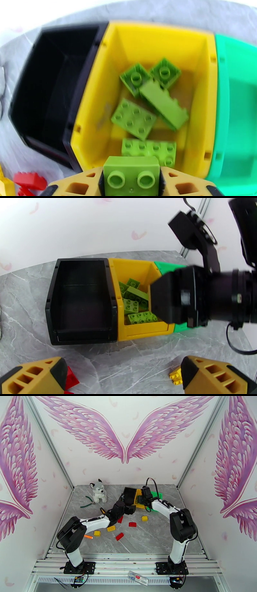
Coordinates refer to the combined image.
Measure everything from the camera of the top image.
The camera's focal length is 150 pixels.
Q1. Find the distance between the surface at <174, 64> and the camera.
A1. Close to 19.6 centimetres.

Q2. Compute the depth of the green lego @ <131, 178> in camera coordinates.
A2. The depth is 7.4 centimetres.

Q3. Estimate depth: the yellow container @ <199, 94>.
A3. That's 15.3 centimetres.

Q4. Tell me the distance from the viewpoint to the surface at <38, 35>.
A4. Roughly 18.8 centimetres.

